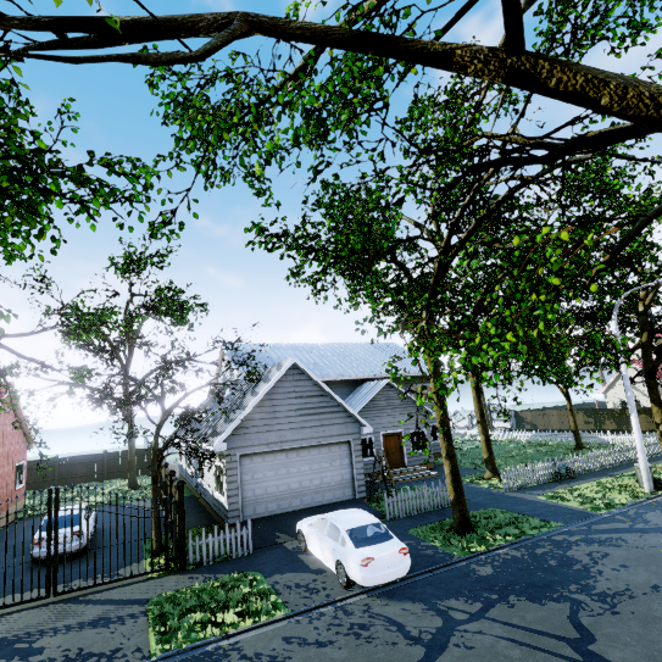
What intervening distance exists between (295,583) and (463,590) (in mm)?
4326

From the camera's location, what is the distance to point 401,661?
697 centimetres

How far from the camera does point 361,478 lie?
666 inches

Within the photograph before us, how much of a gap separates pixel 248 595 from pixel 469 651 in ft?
17.8

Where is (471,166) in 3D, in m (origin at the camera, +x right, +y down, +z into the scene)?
(1.52, -1.78, 4.41)

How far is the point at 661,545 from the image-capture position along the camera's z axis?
37.0 feet

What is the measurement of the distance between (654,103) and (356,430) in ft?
50.9

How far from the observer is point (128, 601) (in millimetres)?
9751

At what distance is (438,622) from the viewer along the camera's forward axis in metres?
8.14

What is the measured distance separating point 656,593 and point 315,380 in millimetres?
11851

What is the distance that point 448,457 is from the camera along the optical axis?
13650mm

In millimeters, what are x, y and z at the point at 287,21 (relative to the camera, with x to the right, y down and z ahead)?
(-433, -2963, 3867)

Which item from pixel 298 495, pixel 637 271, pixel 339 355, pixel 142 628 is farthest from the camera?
pixel 339 355

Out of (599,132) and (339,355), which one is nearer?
(599,132)

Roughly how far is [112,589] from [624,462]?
25819 mm

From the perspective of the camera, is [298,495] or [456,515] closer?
[456,515]

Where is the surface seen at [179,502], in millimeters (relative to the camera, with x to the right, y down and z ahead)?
(-4748, 5425, 11821)

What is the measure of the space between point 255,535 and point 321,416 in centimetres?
532

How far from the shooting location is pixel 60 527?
13.3 m

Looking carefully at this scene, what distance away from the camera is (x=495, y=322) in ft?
19.2

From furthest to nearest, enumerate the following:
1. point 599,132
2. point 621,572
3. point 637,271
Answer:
point 637,271, point 621,572, point 599,132

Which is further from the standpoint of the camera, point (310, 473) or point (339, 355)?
point (339, 355)

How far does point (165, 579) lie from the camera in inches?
432
